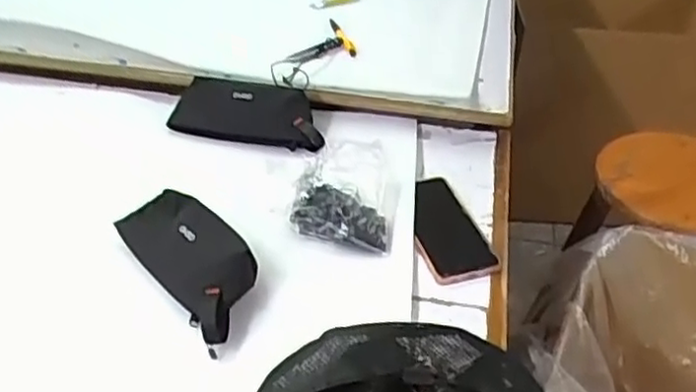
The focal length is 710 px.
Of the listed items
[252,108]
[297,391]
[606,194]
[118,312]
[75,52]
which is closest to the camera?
[297,391]

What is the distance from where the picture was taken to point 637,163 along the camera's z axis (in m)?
1.157

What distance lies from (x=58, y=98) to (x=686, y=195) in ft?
3.110

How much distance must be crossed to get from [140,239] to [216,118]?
223mm

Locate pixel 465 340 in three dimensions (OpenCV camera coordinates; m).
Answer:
(0.106, 0.130, 0.640)

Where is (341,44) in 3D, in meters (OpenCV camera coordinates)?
(-0.009, -0.214, 1.005)

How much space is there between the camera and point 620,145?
1219mm

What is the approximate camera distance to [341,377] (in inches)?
21.16

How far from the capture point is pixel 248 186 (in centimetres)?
83.8

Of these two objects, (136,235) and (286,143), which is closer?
(136,235)

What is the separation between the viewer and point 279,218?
29.90 inches

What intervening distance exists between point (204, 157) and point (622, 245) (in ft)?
2.022

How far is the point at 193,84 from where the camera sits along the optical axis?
3.143ft

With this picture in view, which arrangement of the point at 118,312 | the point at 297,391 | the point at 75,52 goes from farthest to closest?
the point at 75,52
the point at 118,312
the point at 297,391

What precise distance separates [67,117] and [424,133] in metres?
0.466

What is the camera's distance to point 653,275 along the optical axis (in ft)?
3.427

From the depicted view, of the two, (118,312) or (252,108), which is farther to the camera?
(252,108)

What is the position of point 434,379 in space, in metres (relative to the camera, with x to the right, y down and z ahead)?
(0.065, 0.138, 0.534)

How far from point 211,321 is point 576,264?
0.721m

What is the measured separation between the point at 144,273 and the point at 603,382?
2.070 feet

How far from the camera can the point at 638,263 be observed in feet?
3.425

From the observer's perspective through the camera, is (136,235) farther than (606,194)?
No

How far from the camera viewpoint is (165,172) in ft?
2.980
